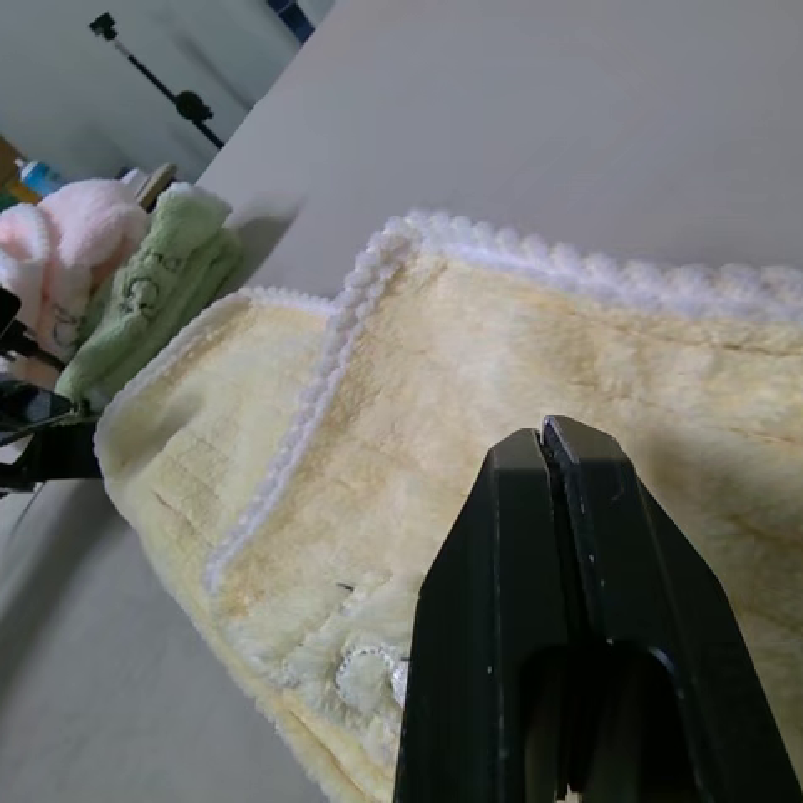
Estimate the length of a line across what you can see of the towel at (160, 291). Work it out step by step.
Physical span ≈ 13.6 cm
Opposite edges: (90, 401), (219, 199)
Span in the image = √((219 − 90)² + (401 − 199)²) = 240 px
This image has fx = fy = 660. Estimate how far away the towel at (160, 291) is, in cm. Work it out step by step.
Depth = focal length × physical span ÷ span in the image = 660 × 13.6 ÷ 240 = 37.4 cm
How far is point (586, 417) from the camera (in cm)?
11.7
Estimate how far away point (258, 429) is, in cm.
21.9
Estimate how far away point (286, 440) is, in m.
0.160
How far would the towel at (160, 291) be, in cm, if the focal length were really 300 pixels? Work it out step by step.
Depth = focal length × physical span ÷ span in the image = 300 × 13.6 ÷ 240 = 17.0 cm
